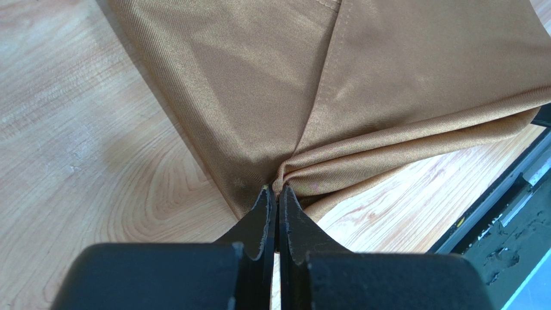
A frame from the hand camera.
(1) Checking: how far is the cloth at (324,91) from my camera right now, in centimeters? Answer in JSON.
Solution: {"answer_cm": 15.7}
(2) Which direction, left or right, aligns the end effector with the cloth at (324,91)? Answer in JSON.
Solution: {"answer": "right"}
